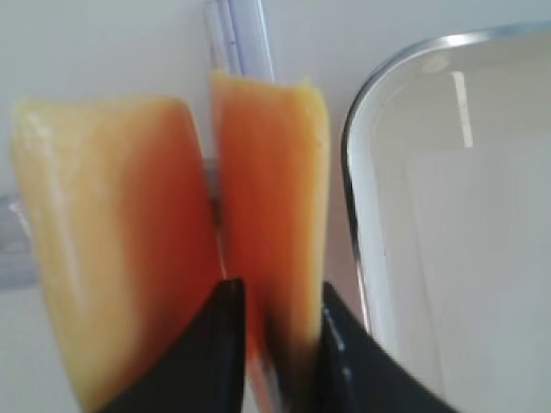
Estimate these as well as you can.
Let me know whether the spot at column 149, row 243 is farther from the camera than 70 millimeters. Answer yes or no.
yes
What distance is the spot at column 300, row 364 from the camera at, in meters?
roughly 0.098 meters
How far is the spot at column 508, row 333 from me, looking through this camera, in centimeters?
roughly 18.1 centimeters
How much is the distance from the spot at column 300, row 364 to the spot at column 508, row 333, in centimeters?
roughly 11.2 centimeters
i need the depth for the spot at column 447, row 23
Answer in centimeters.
roughly 15.3 centimeters
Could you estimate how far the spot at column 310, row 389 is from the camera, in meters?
roughly 0.105 meters
